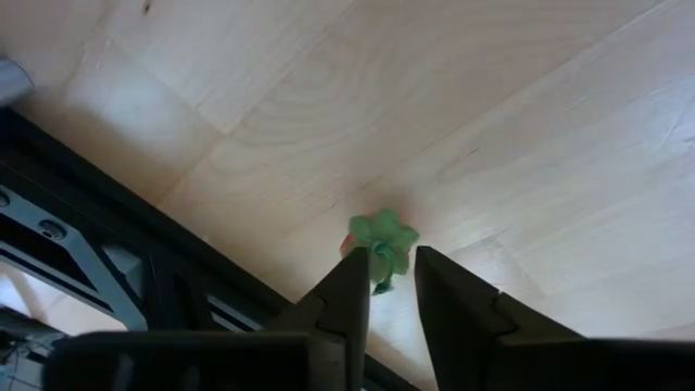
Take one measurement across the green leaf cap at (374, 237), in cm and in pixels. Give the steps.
Real size ≈ 2.6 cm
Edge pixels: (357, 216), (404, 274)
Size in the image = √((404 − 357)² + (274 − 216)²) = 75 px
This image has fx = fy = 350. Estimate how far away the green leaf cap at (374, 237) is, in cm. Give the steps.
Distance = focal length × real size / size in the image = 350 × 2.6 / 75 = 12.1 cm
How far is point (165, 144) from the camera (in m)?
0.117
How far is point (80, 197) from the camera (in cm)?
12.7
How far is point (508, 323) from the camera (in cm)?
6.1
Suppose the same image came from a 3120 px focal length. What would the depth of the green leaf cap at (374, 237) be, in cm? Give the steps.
Distance = focal length × real size / size in the image = 3120 × 2.6 / 75 = 108.2 cm
